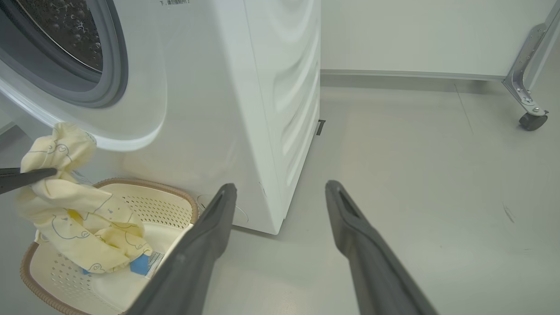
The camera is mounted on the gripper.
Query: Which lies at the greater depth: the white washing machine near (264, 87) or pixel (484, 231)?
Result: Probably pixel (484, 231).
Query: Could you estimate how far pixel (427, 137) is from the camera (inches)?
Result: About 25.4 in from the camera.
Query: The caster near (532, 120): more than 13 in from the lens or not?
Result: yes
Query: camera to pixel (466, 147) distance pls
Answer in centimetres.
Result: 59.8 cm from the camera.
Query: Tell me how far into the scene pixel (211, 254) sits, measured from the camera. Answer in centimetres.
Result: Maybe 7.9 cm.
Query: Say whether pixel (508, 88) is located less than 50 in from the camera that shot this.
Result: yes
